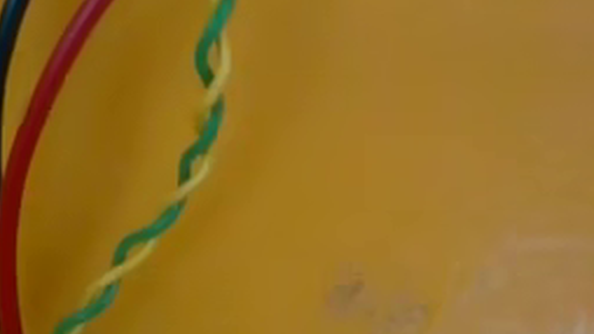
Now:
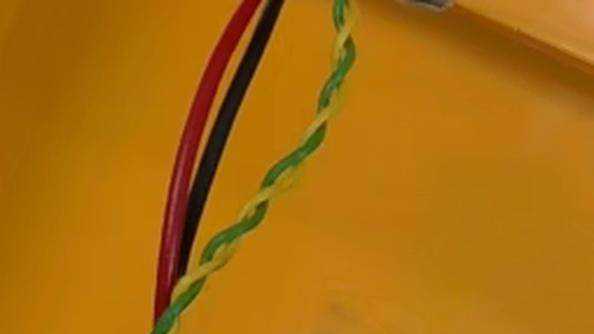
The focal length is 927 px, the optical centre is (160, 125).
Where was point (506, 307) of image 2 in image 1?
out of view
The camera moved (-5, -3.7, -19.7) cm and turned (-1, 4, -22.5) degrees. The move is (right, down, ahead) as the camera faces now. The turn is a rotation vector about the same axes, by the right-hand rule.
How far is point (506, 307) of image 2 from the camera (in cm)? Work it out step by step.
Same point in image 1: out of view, so can't triangulate
Depth by eye ≈ 28.8 cm
